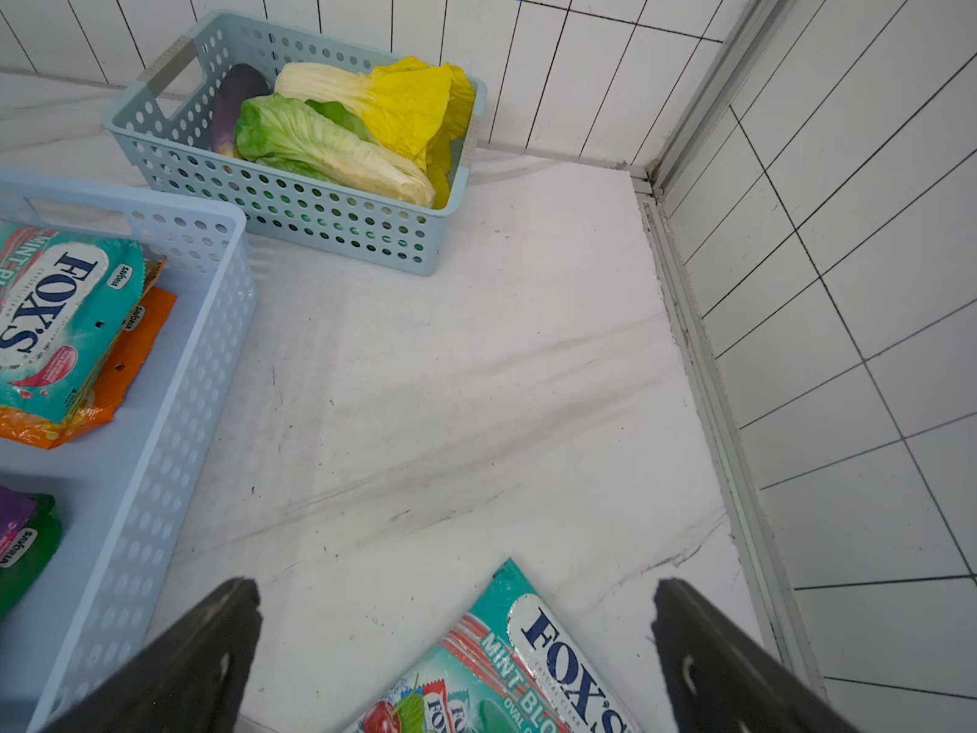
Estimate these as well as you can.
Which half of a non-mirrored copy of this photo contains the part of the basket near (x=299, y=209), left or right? Left.
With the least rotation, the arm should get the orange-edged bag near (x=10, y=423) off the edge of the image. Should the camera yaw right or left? Right.
